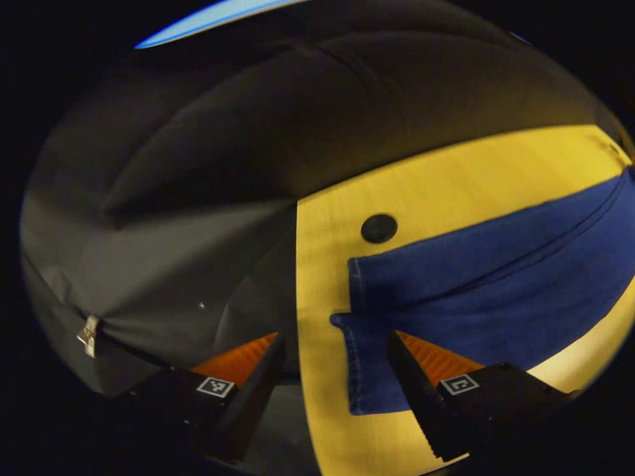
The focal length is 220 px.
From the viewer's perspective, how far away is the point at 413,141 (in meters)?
0.293

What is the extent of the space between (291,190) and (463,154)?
1.092 ft

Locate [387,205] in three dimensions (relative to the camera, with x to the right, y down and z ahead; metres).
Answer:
(0.111, -0.058, 0.319)

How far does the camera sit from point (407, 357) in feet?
0.311

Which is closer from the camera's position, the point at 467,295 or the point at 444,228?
the point at 467,295

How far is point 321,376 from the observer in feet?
0.693

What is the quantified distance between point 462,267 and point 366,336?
0.486ft

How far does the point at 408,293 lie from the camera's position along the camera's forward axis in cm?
22.5

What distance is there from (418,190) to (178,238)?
1.362 ft

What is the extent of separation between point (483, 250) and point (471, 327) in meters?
0.108

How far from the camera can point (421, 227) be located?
0.879 feet

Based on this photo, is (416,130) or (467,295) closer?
(467,295)

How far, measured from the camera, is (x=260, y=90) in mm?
167

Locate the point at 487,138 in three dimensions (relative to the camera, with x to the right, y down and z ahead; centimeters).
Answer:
(34.3, -24.0, 28.4)

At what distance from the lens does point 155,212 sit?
0.266 meters

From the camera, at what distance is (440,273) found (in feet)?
0.715

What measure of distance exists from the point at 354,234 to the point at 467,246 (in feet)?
0.548

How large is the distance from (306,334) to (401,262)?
167 millimetres

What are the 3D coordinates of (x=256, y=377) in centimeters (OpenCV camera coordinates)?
(-3.3, 8.0, 8.3)

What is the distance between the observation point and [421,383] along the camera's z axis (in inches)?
2.59
